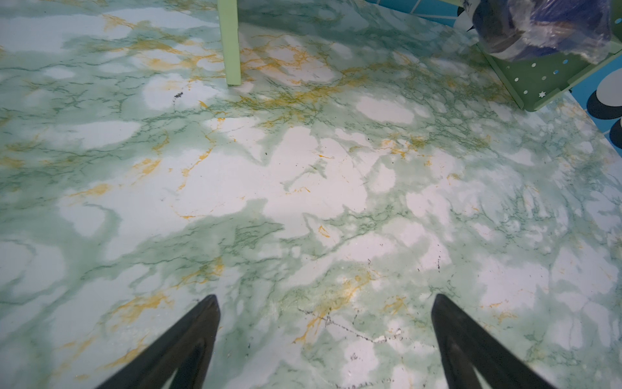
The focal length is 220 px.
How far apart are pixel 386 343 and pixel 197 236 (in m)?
0.160

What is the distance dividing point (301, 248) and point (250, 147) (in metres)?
0.098

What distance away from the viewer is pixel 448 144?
290mm

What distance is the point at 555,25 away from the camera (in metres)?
0.128

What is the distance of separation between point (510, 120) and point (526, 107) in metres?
0.070

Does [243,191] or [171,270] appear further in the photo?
[243,191]

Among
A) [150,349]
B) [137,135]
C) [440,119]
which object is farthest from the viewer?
[440,119]

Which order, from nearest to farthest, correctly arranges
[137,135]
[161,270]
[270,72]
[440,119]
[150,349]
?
[150,349], [161,270], [137,135], [270,72], [440,119]

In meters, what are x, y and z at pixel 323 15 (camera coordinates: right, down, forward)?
(-0.003, -0.234, 0.331)

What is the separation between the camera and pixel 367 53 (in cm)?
32.4

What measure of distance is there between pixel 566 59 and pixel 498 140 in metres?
0.170

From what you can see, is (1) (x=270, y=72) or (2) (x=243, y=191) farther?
(1) (x=270, y=72)

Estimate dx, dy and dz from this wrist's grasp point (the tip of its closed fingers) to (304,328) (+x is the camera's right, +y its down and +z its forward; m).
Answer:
(-0.014, 0.047, 0.060)

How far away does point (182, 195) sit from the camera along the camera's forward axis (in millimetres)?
166

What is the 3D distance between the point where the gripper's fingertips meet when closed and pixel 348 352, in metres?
0.091

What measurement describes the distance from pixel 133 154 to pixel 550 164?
0.539 meters

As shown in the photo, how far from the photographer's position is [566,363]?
8.00 inches

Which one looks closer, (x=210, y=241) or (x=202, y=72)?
(x=210, y=241)

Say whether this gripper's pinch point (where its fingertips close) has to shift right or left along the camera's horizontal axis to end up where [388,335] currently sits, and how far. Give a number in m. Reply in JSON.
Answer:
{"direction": "right", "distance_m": 0.050}

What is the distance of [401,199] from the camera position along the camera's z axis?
22.8 cm

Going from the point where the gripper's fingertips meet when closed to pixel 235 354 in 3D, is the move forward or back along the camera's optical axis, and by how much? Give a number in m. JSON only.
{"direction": "forward", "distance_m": 0.043}

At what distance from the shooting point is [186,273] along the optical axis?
0.147 metres

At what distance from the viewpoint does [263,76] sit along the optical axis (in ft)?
0.799

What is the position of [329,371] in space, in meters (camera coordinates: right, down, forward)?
(0.003, 0.121, 0.148)

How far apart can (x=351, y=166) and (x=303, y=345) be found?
0.490 feet

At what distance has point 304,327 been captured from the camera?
6.07 inches

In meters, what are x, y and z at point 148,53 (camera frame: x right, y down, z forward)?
(-0.171, -0.114, 0.210)
